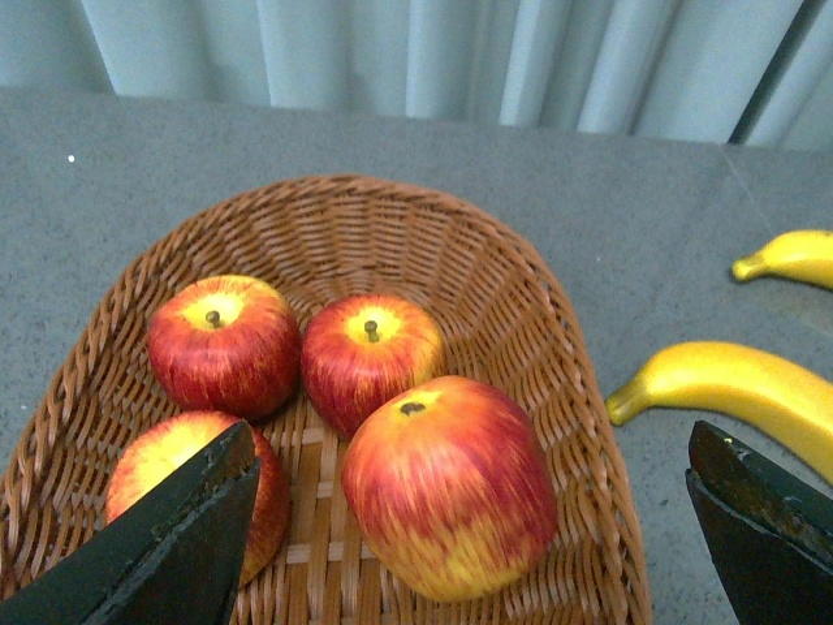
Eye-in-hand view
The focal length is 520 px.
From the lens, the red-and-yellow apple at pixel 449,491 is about 6.0 in away.
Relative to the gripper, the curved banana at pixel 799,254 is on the right.
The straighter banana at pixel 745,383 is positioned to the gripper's right.
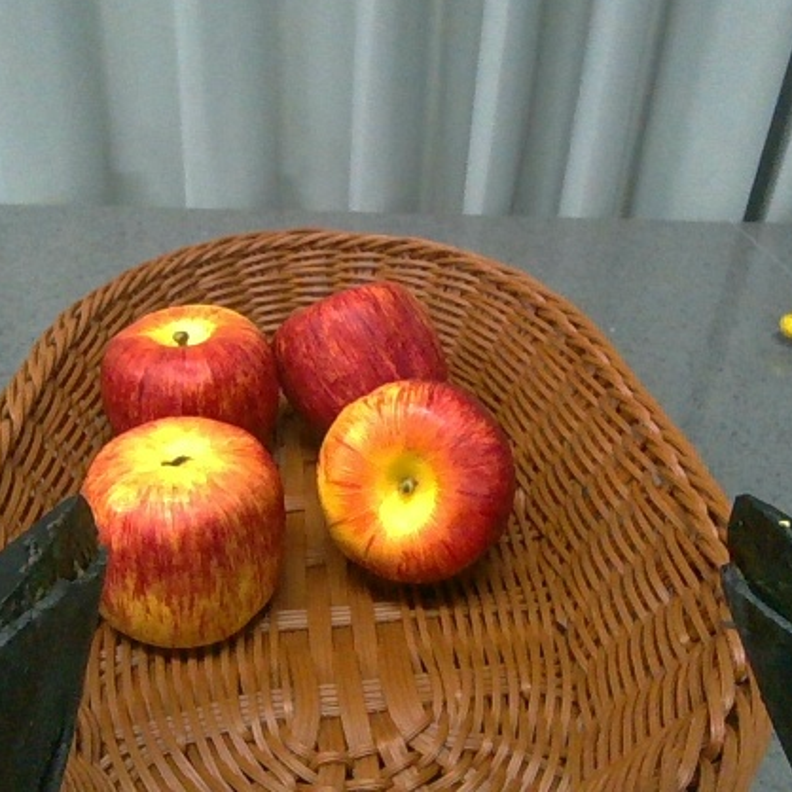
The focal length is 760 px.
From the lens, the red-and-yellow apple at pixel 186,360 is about 11.3 in away.
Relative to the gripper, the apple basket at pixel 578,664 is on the right.
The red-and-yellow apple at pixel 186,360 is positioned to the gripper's left.
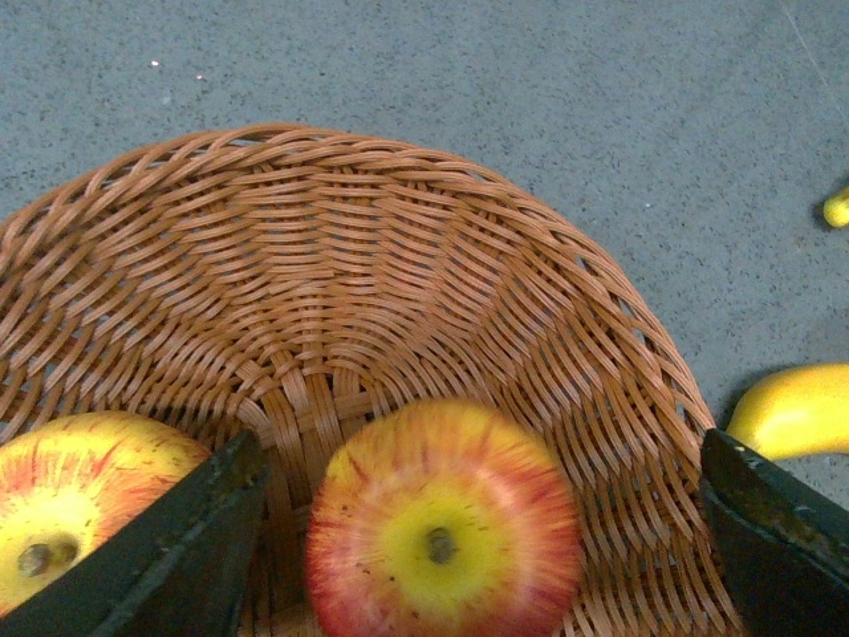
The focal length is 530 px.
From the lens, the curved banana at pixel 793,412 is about 8.4 in away.
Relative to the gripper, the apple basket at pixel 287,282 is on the left.
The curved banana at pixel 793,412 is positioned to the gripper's right.
